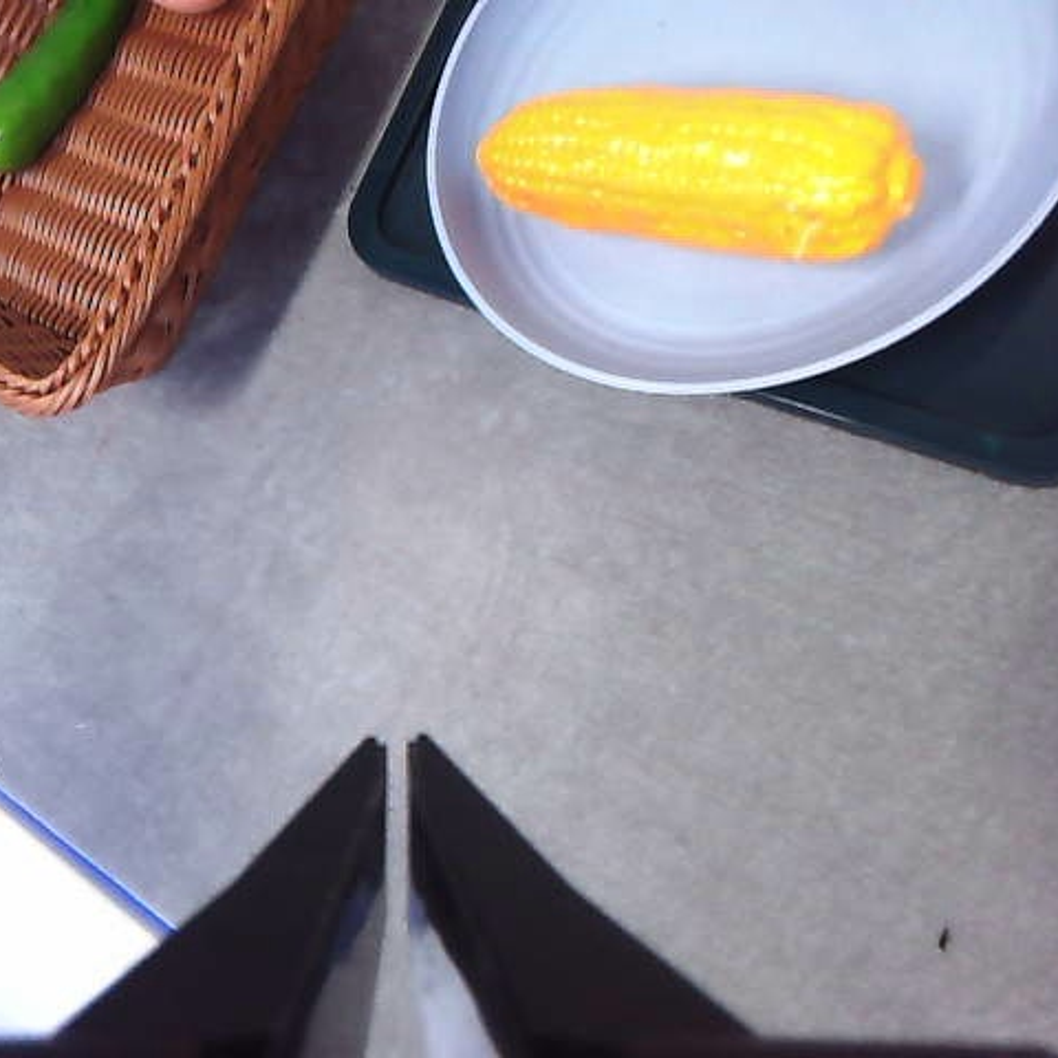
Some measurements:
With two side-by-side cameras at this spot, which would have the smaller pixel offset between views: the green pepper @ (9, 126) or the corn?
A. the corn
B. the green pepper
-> B
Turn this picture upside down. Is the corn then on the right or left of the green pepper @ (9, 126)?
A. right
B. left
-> B
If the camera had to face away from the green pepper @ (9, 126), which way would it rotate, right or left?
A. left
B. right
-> B
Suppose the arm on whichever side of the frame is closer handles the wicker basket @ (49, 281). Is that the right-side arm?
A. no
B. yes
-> A
